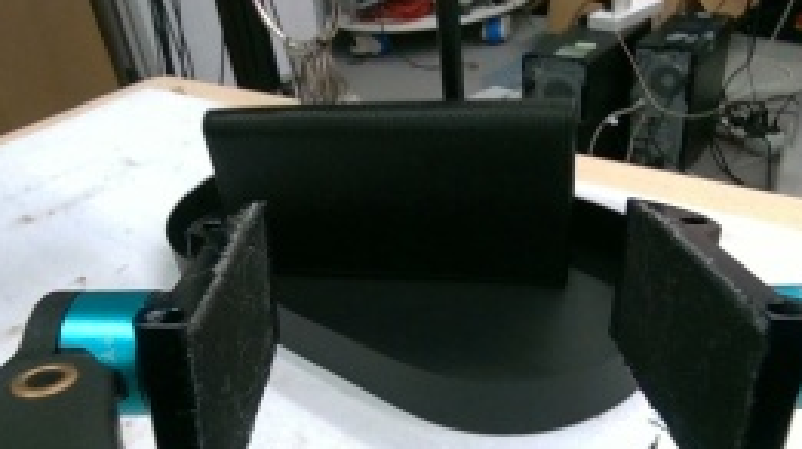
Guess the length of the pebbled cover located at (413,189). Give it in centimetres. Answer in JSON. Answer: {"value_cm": 18.3}
